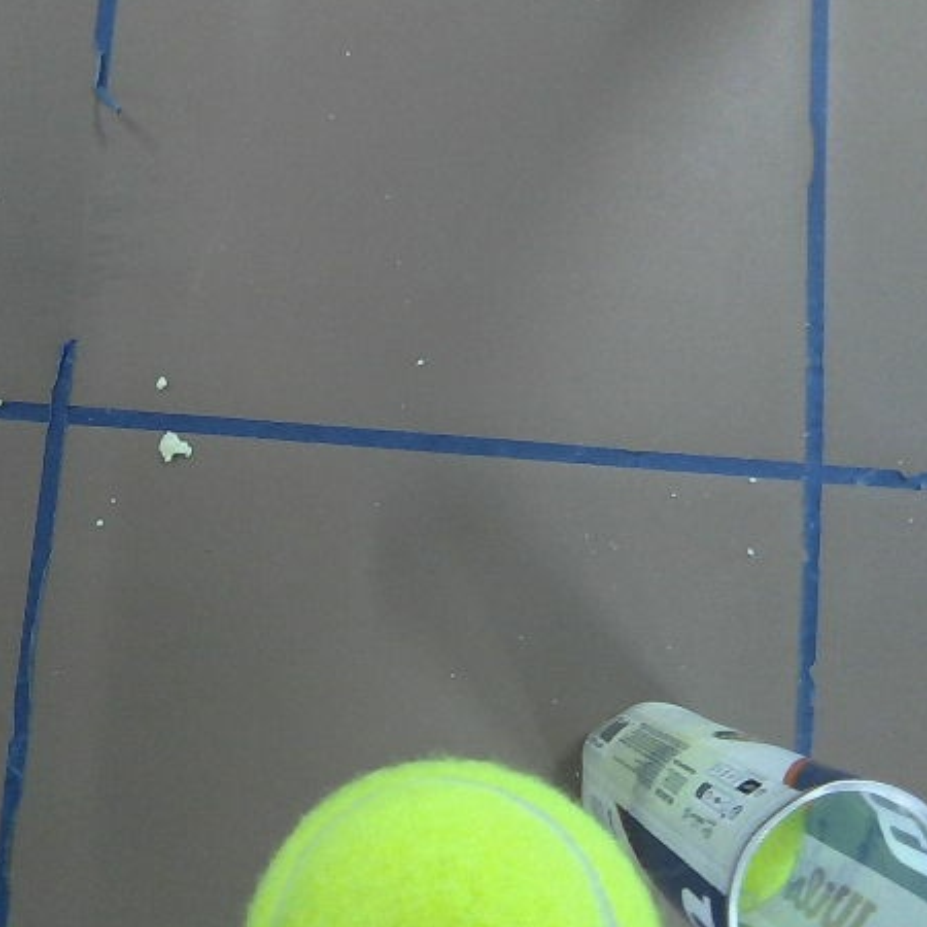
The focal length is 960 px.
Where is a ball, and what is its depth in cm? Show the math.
Position in the image: (378, 868)
Edges: (272, 860), (629, 860)
Size in pixels = 629 - 272 = 357 px
Actual size ~ 6.0 cm
Distance from the camera = focal length * actual size / size in pixels = 960 * 6.0 / 357 = 16.1 cm
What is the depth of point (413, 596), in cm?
47.4
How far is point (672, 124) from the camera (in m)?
0.498
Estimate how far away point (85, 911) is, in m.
0.458
